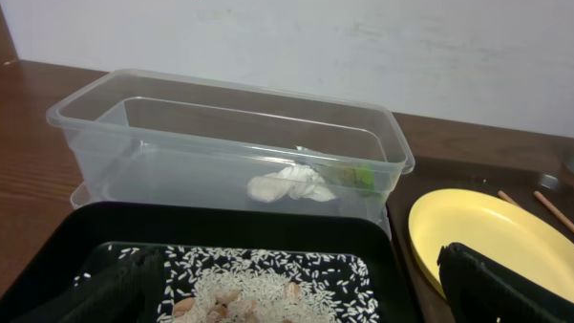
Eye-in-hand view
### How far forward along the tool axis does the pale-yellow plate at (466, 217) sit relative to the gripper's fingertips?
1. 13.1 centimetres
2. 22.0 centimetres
2

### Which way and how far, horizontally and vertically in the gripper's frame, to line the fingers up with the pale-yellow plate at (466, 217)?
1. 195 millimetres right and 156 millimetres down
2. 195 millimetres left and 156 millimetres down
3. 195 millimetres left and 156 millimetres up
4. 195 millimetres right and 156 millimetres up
1

